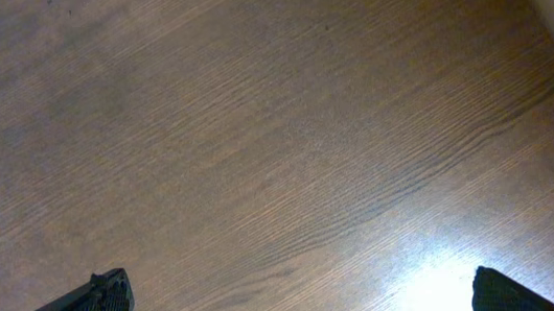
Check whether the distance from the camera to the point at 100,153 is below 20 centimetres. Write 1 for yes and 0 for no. 0
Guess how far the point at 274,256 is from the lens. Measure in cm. 33.7 centimetres
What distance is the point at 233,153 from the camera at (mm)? 346 millimetres
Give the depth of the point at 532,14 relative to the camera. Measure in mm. 355 millimetres
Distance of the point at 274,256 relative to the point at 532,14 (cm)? 38.0 centimetres
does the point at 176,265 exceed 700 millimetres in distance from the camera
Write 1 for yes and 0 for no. 0
